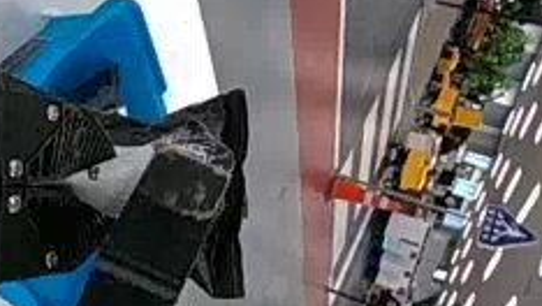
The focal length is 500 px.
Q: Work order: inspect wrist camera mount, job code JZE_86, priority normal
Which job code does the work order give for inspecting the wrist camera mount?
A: JZE_86
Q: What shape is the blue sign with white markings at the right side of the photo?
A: Roughly triangular
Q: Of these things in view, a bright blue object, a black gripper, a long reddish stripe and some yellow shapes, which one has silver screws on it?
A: Gripper
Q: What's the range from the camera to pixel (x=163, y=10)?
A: 0.59 meters
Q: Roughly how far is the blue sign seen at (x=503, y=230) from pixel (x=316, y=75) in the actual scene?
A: 2.25 meters
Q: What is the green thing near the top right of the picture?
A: It is leafy foliage, like a tree or bush.
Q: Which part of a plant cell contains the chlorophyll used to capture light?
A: The chloroplast
